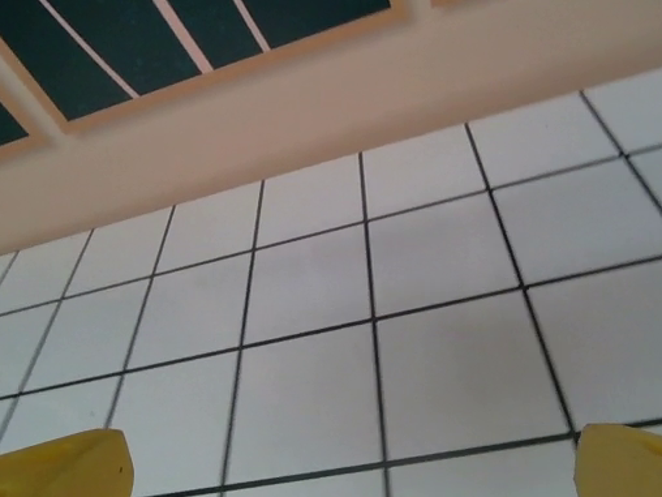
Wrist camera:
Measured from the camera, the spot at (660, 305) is 28.9 centimeters away.
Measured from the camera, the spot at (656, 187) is 34.8 centimeters away.
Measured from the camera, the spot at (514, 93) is 47.0 centimeters away.
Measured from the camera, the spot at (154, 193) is 54.0 centimeters away.
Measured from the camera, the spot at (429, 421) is 28.8 centimeters away.
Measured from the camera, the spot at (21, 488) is 6.8 centimeters away.
